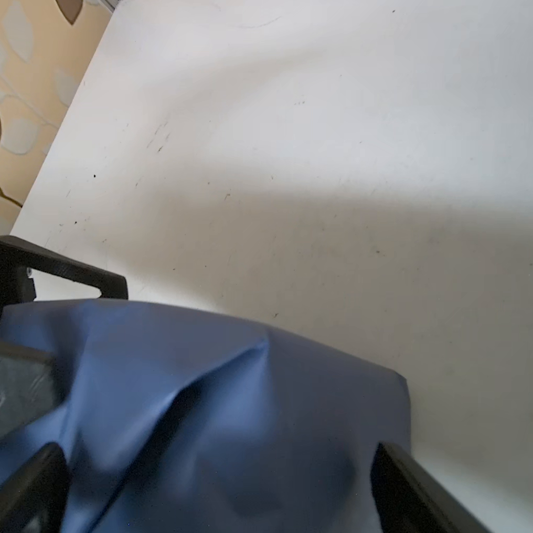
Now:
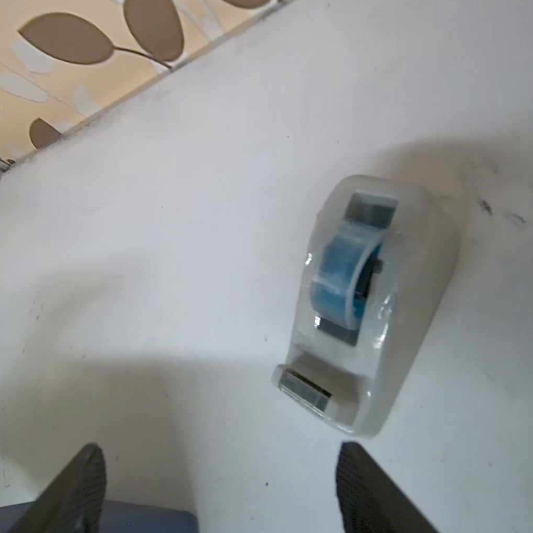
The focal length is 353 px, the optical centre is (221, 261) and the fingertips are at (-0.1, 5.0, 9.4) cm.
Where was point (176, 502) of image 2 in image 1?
[384, 365]
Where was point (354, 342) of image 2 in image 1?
out of view
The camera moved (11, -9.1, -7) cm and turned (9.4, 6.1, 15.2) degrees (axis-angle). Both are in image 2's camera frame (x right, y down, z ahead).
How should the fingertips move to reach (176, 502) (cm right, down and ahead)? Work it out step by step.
Same point in image 1: (384, 365)
Lens distortion: small
With the camera's turn undone = (384, 365) rotated by (-9.4, -6.1, -15.2) degrees = (377, 381)
Shift in x = 377 - 176 = 201 px
Pixels from centre = 377 - 221 = 156 px
Depth = (focal length · move right - pixels from centre · move ahead) / shift = (353 · 11 - 156 · (-7)) / 201 = (3883 - (-1092)) / 201 = 4975 / 201 = 24.8 cm
Right of the camera ≈ -3.2 cm
Down from the camera ≈ 16.0 cm
From the fingertips = (right, down, depth) - fingertips = (-3.2, 16.0, 24.8) - (-0.1, 5.0, 9.4) = (-3.1, 11.0, 15.4) cm
Between the fingers? no
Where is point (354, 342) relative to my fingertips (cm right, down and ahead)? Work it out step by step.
Same point in image 1: out of view, so can't triangulate
Depth by eye ≈ 16.8 cm
Right of the camera ≈ 6.3 cm
Down from the camera ≈ 3.6 cm
From the fingertips = (right, down, depth) - fingertips = (6.3, 3.6, 16.8) - (-0.1, 5.0, 9.4) = (6.4, -1.4, 7.4) cm
Between the fingers? no
